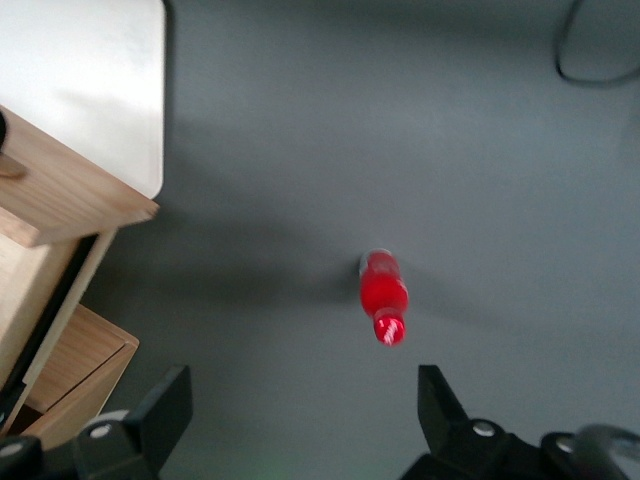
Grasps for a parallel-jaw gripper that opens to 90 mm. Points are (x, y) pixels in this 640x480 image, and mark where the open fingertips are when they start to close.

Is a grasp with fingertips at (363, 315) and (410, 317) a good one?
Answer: Yes

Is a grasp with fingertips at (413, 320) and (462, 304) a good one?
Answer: No

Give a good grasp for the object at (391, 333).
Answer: [[357, 315], [417, 315]]

